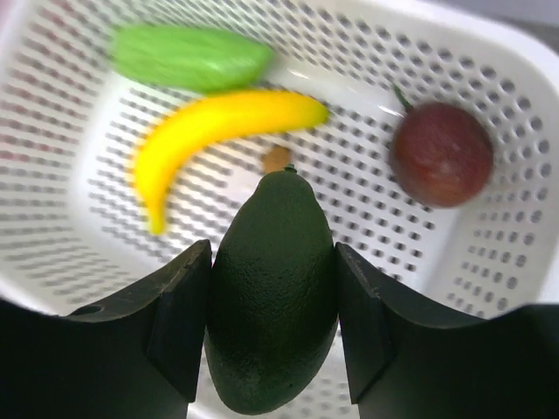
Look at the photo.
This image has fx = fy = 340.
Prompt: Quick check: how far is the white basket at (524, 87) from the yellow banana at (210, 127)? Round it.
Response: about 19 cm

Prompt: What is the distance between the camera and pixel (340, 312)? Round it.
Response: about 13 cm

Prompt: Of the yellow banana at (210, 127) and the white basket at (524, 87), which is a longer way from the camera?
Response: the yellow banana

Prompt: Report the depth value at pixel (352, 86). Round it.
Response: about 25 cm

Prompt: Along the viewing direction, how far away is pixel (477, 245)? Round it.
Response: about 22 cm

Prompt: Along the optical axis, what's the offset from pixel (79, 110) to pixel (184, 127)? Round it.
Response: about -4 cm

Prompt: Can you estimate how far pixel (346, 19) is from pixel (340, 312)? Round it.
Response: about 16 cm

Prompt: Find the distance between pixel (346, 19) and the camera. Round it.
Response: about 20 cm

